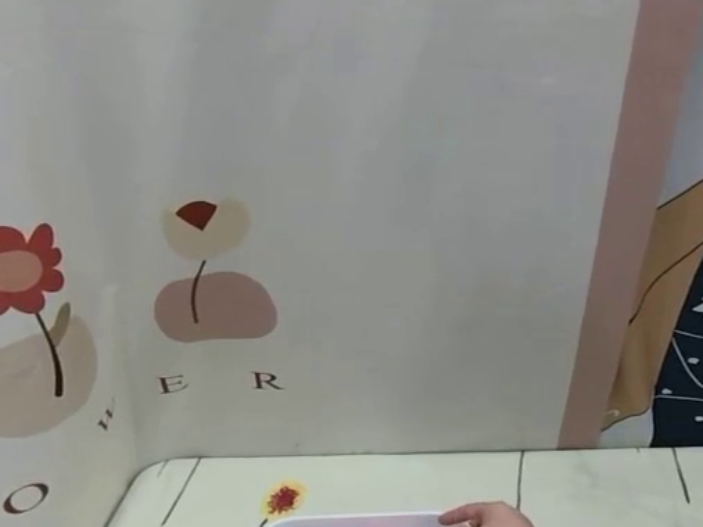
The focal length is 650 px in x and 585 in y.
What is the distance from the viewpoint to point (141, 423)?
85.2 cm

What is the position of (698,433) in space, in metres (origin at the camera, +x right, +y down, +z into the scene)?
(0.438, 0.238, 0.770)

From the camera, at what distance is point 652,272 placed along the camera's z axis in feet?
2.185

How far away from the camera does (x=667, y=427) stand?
2.527 ft

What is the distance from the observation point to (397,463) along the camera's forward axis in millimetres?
849

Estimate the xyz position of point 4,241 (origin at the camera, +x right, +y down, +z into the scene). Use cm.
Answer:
(-29.8, -2.0, 60.7)

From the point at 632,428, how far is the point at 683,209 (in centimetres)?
32.3

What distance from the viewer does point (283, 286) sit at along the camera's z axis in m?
0.735

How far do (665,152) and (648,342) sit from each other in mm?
249

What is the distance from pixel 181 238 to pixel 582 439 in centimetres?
55.3

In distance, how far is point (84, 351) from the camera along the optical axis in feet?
2.318

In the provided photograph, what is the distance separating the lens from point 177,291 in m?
0.748

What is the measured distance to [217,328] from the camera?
2.541 ft

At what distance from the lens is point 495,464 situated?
0.814 m

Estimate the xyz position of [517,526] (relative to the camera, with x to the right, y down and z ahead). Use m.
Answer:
(0.149, 0.263, 0.561)
